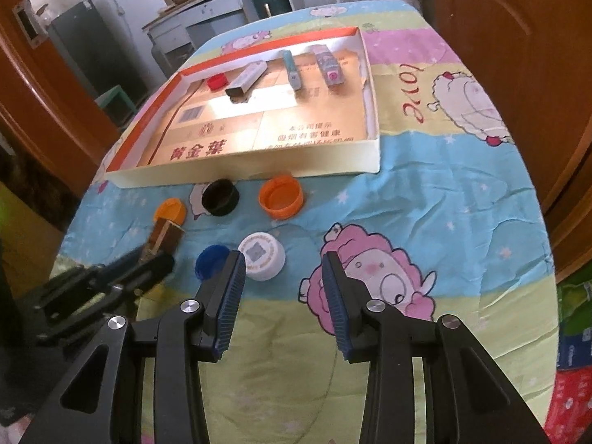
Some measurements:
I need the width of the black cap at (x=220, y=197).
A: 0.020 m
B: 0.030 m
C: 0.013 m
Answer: B: 0.030 m
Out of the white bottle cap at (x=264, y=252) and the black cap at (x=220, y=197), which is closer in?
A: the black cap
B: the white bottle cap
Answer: B: the white bottle cap
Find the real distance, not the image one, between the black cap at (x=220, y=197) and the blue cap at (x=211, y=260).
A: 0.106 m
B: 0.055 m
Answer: B: 0.055 m
